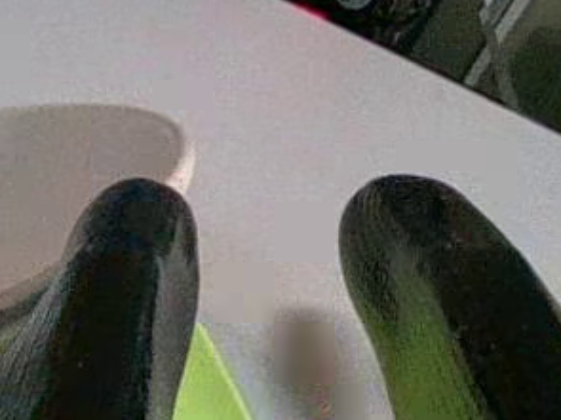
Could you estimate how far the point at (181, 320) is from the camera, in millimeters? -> About 86mm.
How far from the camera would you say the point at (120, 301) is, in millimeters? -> About 70mm.
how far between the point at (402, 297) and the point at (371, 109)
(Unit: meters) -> About 0.397m.
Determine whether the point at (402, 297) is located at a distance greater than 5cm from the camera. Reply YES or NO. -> YES.
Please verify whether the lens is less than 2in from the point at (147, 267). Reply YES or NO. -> NO.
